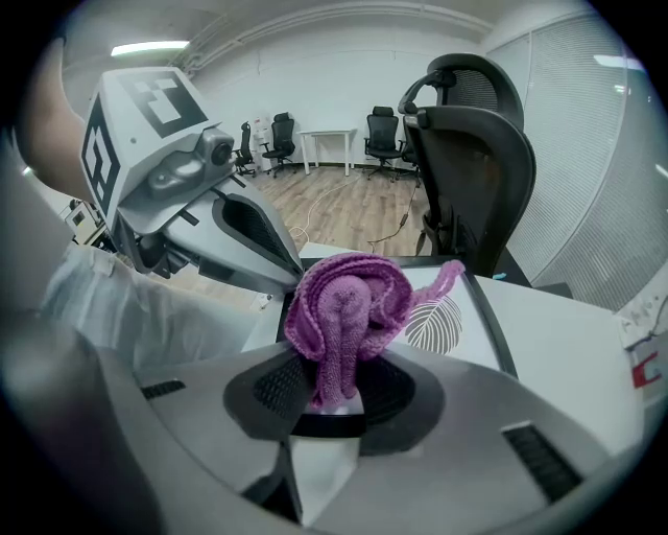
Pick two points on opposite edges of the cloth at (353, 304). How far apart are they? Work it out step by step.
Real size ≈ 6.0 cm
Edge pixels: (312, 266), (391, 339)
Size in pixels = √((391 - 312)² + (339 - 266)²) = 108 px
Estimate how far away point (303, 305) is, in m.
0.081
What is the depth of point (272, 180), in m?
2.548
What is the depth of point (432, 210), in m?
0.587
